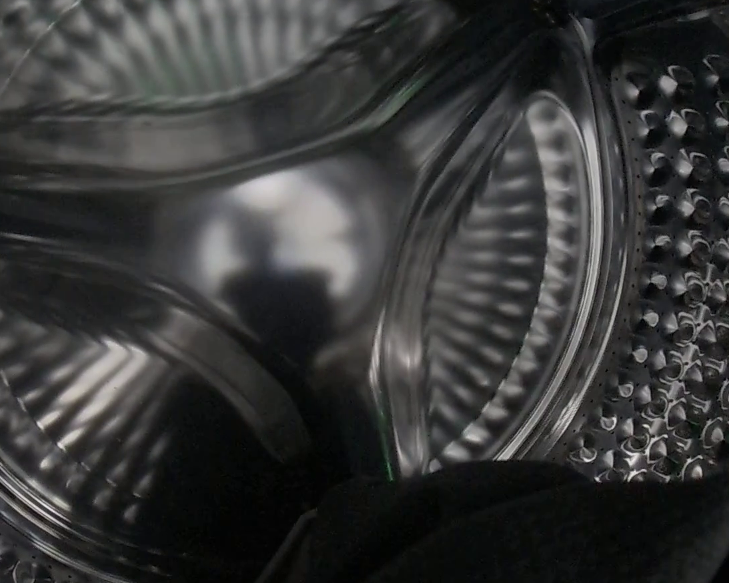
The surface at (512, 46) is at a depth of 18.5 cm.
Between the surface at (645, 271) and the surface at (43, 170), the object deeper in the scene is the surface at (645, 271).
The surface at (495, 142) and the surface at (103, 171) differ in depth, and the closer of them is the surface at (103, 171).
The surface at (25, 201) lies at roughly 11.3 cm from the camera.
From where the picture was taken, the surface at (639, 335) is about 22.6 cm away.
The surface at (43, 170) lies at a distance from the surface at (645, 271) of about 37.5 cm.
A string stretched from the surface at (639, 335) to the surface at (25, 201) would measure 38.7 cm.
